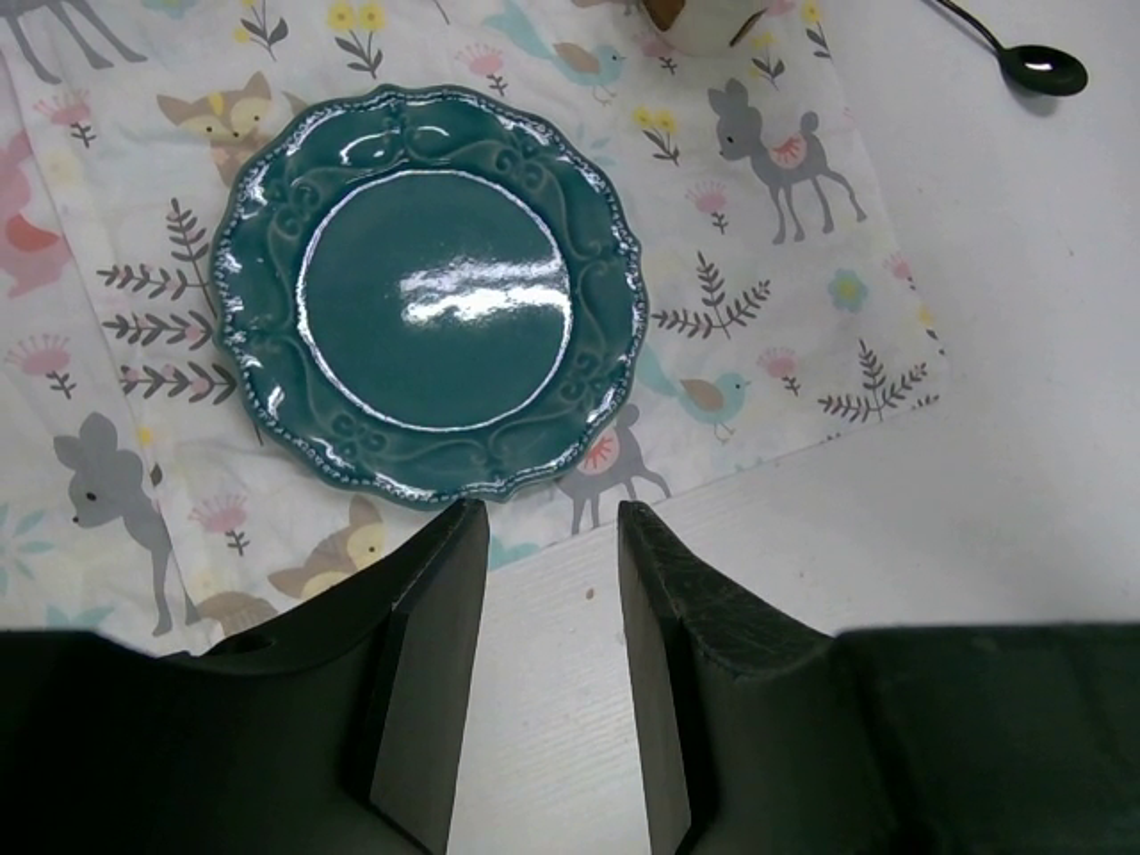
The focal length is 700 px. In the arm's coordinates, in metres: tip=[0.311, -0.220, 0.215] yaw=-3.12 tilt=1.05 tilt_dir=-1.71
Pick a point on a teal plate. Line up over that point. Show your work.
Teal plate: at (430, 284)
Where the gripper would land: (457, 525)
Offset right in the picture ≈ -0.016 m
Offset up in the picture ≈ 0.117 m
Picture right, in the arm's axes = (cos(yaw), sin(yaw)) = (cos(-3.12), sin(-3.12)) = (-1.000, -0.022)
Picture up, in the arm's axes = (-sin(yaw), cos(yaw)) = (0.022, -1.000)
Move = offset right * picture right + offset up * picture up = -0.016 * (-1.000, -0.022) + 0.117 * (0.022, -1.000) = (0.019, -0.117) m
Goal = tip + move = (0.311, -0.220) + (0.019, -0.117) = (0.330, -0.337) m
Distance to move = sqrt(0.019^2 + (-0.117)^2) = 0.119 m
Lined up already (within 0.02 m)? 0.119 >= 0.02, so no
